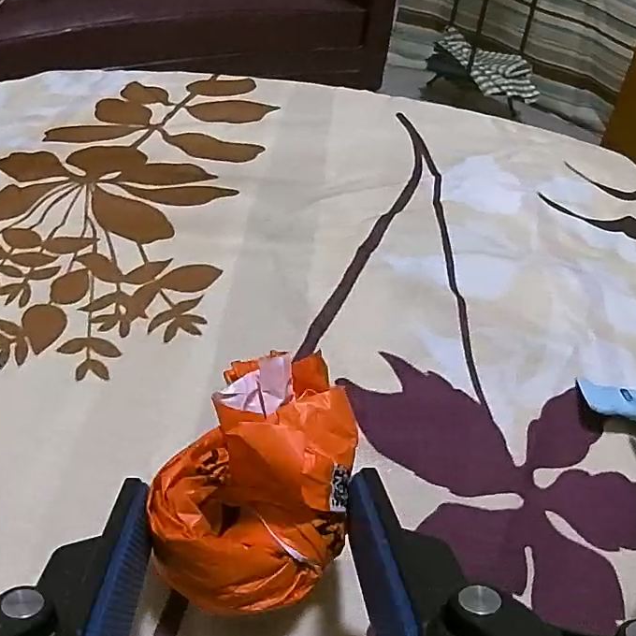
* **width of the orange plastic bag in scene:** 35 mm.
